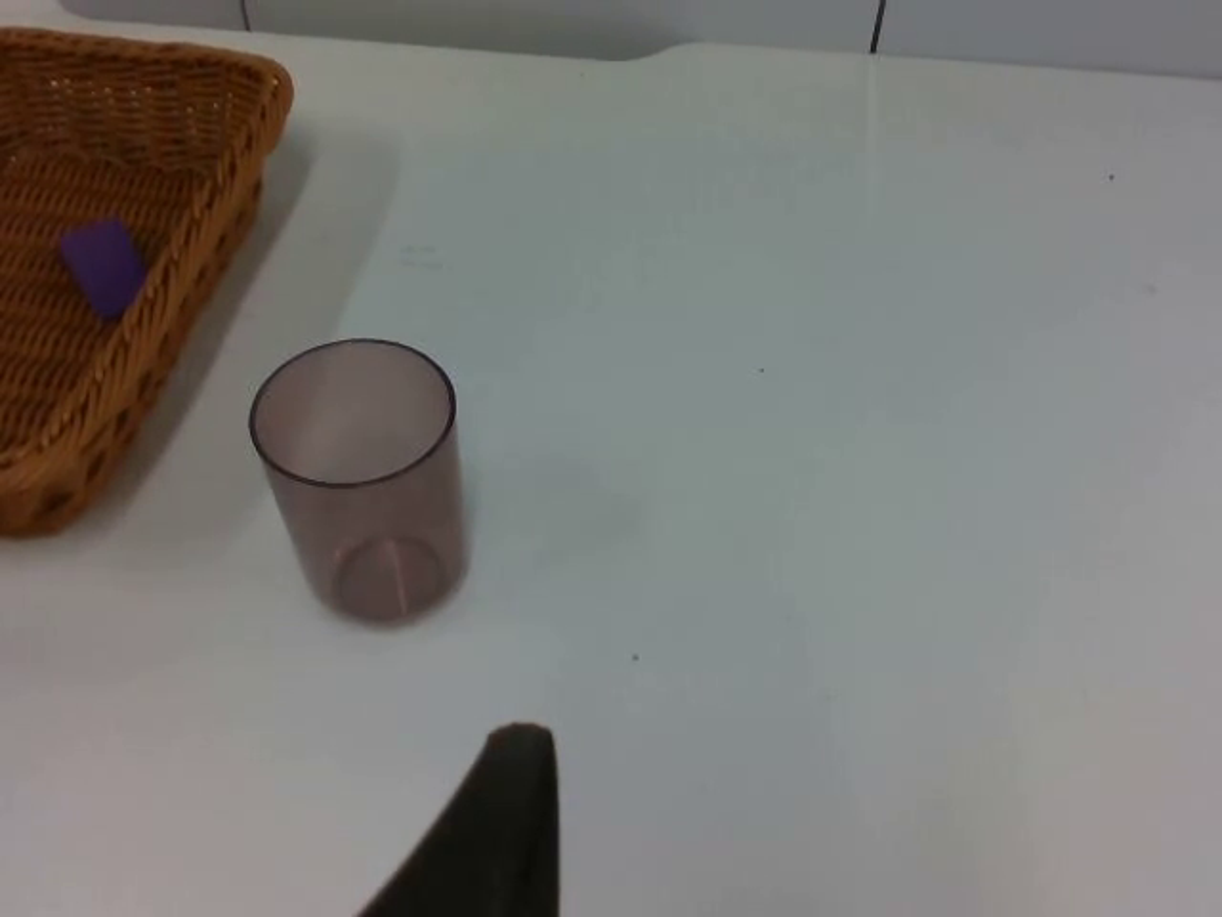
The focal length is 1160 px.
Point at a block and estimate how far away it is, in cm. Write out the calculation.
Pixel: (100, 266)
Edge pixels: (77, 284), (139, 246)
Size in the image = sqrt((139 - 77)^2 + (284 - 246)^2) = 73 px
Actual size ≈ 3.2 cm
Distance from the camera = focal length * actual size / size in the image = 1160 * 3.2 / 73 = 50.8 cm
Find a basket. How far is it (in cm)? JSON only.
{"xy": [191, 287], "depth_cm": 50.8}
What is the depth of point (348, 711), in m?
0.427
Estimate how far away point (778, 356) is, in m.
0.556
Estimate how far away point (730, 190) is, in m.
0.643
